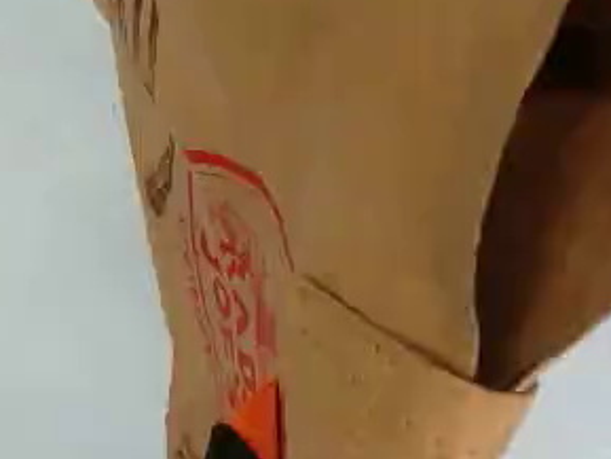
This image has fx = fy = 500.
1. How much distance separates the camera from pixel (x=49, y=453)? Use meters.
0.651 m.
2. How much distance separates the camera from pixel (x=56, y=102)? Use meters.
0.586 m.
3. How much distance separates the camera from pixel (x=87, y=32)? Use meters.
0.576 m.
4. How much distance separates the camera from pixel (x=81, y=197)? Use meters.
0.602 m.
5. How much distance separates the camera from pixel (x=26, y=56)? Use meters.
0.579 m.
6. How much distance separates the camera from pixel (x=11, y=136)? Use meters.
0.591 m.
